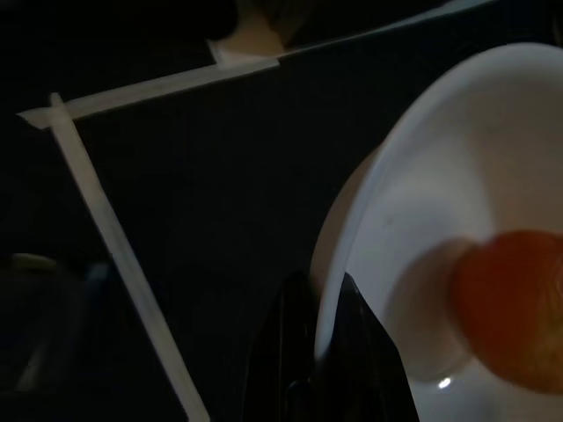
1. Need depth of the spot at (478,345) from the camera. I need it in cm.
12.8 cm
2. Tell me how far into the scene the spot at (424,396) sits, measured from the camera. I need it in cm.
13.9 cm
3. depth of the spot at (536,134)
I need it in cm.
12.4 cm
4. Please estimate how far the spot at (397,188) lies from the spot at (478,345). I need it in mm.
65 mm
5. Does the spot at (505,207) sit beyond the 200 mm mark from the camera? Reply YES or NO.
NO
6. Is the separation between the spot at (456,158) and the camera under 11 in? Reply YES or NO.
YES
